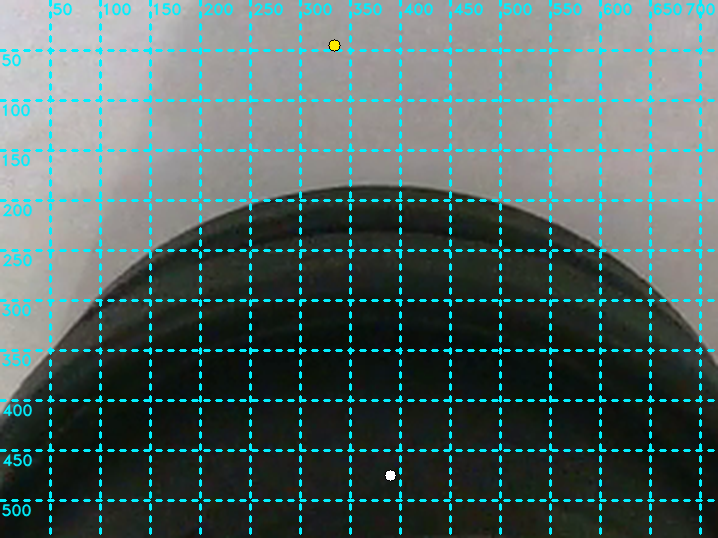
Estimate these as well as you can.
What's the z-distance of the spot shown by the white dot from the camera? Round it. About 7cm
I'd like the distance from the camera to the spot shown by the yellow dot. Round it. About 10cm
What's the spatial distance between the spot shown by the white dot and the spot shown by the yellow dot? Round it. About 4cm
